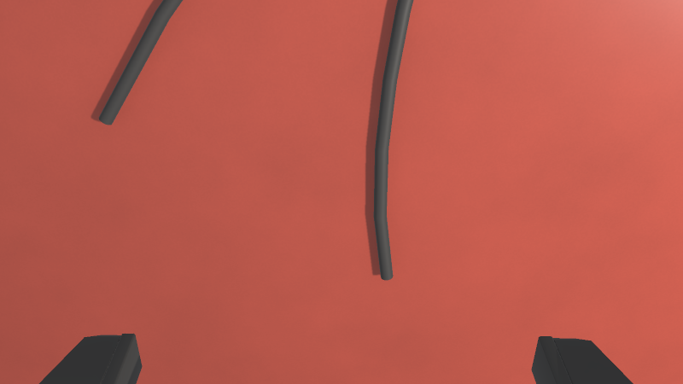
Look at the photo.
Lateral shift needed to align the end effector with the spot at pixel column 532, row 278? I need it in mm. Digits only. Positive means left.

-92

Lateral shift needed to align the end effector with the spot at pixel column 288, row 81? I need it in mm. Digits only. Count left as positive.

19

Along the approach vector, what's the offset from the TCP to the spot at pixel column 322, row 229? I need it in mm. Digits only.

157

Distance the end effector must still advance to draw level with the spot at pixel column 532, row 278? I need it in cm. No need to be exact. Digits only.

16

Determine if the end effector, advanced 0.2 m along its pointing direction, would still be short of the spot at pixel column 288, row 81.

no

